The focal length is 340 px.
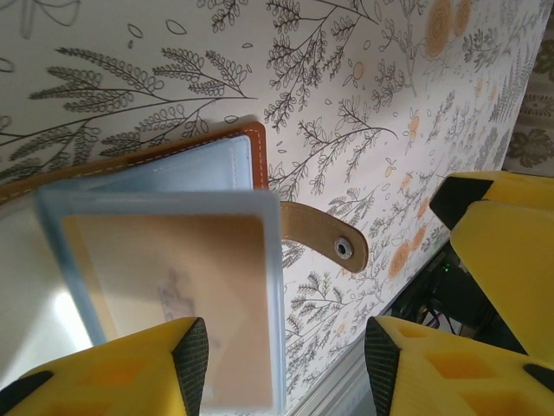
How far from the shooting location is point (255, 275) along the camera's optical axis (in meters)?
0.10

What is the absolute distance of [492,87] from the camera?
36.8cm

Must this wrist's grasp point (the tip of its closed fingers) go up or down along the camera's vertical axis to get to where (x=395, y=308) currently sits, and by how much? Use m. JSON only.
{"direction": "down", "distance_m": 0.075}

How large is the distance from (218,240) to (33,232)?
50mm

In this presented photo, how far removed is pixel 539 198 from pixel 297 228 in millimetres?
94

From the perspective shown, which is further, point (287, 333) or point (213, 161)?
point (287, 333)

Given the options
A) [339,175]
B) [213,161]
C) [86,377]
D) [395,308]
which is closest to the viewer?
[86,377]

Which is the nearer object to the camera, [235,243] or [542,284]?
[542,284]

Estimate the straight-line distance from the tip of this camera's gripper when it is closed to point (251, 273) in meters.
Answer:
0.02

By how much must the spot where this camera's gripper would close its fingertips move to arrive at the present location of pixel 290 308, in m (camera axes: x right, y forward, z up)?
(0.005, 0.118, -0.029)

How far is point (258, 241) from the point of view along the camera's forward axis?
98 mm

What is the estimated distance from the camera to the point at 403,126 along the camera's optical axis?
24.1 cm

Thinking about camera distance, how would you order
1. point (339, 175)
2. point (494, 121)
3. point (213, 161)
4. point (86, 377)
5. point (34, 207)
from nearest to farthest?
point (86, 377), point (34, 207), point (213, 161), point (339, 175), point (494, 121)

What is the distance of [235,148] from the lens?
13.2 cm

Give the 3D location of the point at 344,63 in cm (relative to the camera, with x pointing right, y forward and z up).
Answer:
(3.2, 16.9, 7.3)

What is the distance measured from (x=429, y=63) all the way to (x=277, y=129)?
15.4 centimetres

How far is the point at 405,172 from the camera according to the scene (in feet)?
0.89

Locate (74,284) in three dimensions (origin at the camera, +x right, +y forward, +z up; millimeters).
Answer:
(-63, 102, -23)

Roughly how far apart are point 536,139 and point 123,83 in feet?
2.16

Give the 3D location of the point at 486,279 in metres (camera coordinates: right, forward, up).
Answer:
(0.053, 0.085, -0.018)

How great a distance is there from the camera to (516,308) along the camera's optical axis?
7.9 centimetres

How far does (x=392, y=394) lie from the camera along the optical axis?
0.07 meters

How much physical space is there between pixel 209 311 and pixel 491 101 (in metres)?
0.41

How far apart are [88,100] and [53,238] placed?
0.04 metres

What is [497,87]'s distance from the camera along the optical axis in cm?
37.9

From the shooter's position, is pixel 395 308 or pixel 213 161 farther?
pixel 395 308

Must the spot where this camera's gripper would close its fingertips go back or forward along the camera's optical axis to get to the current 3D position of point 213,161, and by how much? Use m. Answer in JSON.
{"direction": "forward", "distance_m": 0.032}
